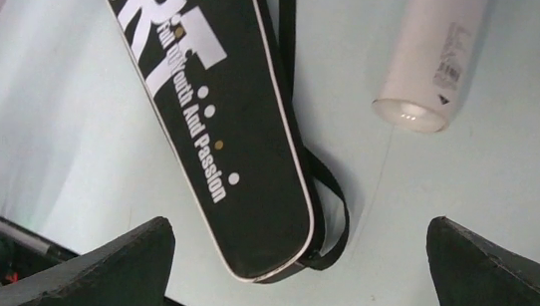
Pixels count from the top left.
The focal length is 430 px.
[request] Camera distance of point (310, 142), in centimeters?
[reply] around 42.0 centimeters
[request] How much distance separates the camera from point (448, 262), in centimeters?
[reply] around 12.2 centimeters
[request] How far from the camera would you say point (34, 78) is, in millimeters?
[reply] around 635 millimeters
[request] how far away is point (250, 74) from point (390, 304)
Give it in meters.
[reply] around 0.252 meters
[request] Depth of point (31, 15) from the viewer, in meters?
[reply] around 0.687 meters
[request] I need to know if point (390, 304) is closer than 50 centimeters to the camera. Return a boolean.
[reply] true
